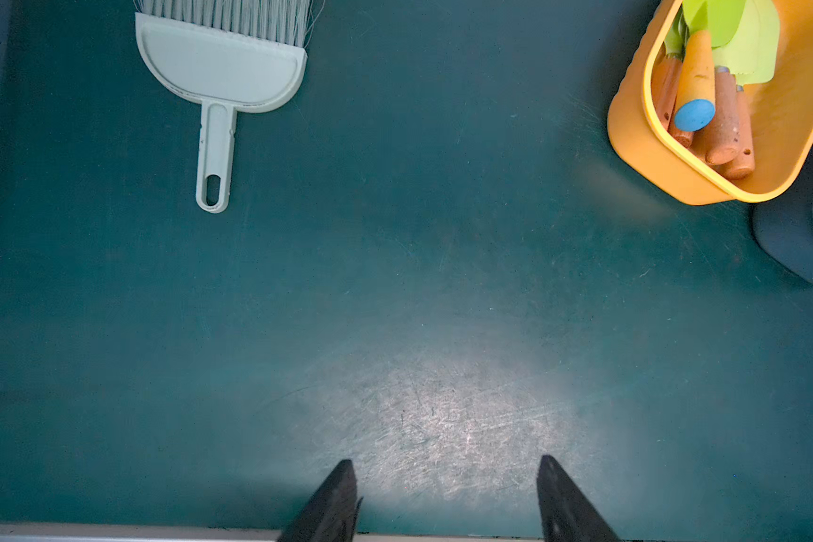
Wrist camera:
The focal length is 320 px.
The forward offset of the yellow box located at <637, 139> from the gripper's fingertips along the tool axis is 23 centimetres.
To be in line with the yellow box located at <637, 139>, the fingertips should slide 16 centimetres to the right.
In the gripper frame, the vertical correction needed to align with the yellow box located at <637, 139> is 6 centimetres up.
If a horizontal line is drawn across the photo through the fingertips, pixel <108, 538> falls below it.
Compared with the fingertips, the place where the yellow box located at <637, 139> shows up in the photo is higher.
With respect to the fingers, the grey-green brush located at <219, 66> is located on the left.
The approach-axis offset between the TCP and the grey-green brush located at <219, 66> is 23 centimetres.
